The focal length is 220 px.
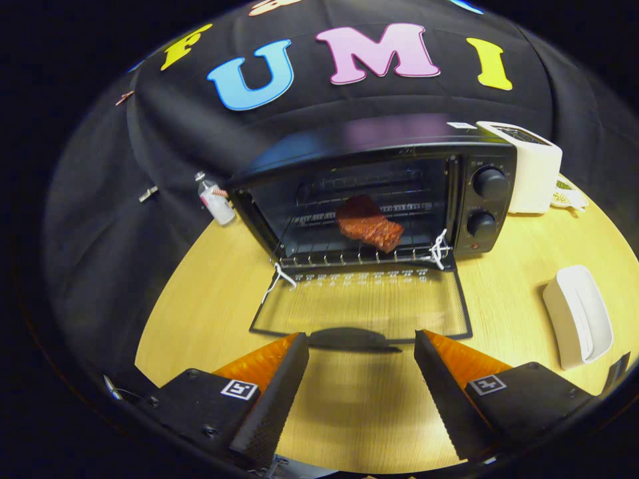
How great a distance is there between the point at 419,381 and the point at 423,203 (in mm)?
288

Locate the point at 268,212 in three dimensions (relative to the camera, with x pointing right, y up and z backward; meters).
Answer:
(-0.074, 0.044, -0.306)

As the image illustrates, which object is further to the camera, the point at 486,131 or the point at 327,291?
the point at 327,291

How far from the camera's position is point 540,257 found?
7.84 inches

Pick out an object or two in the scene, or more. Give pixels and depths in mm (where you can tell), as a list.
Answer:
- small bottle (215, 199)
- toaster oven (391, 193): 352 mm
- white holder (578, 316)
- food (369, 224): 254 mm
- table (205, 313): 370 mm
- white appliance (528, 166): 207 mm

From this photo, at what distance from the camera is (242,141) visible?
666 millimetres

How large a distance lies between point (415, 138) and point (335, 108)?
54.2 centimetres

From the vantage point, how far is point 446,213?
21.6cm

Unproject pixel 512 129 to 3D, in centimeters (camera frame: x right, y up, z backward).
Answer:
(38.3, 28.2, -25.9)

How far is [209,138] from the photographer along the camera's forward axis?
639 millimetres

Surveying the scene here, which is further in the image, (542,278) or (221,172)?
(221,172)

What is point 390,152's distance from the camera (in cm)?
17.2

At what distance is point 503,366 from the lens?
0.195ft

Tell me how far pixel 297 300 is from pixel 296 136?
30.6 cm

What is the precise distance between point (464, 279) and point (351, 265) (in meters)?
0.157

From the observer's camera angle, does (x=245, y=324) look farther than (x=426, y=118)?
Yes

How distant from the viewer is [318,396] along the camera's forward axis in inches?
7.61

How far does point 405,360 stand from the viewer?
0.194 metres
